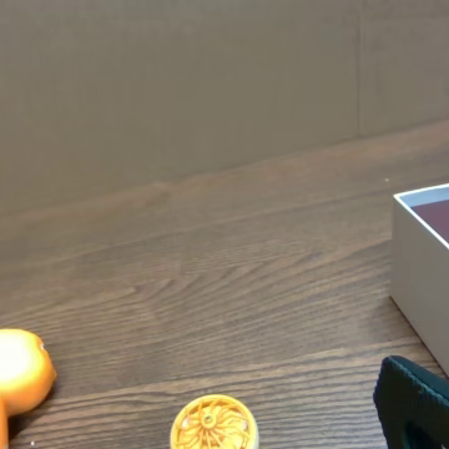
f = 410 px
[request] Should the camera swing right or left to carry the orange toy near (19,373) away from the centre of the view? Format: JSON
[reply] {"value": "right"}
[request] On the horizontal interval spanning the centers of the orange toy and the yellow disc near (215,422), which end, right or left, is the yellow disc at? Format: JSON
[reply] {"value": "right"}
